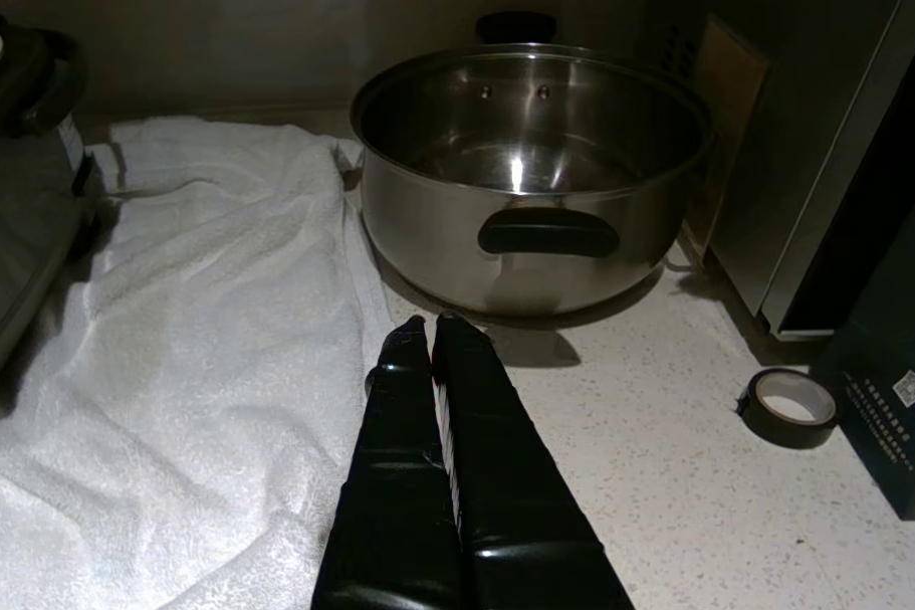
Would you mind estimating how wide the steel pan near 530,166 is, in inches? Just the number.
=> 8.3
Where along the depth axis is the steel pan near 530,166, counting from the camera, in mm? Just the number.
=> 557
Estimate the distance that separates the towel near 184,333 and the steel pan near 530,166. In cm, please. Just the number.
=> 31.9
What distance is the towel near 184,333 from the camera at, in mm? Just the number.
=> 460
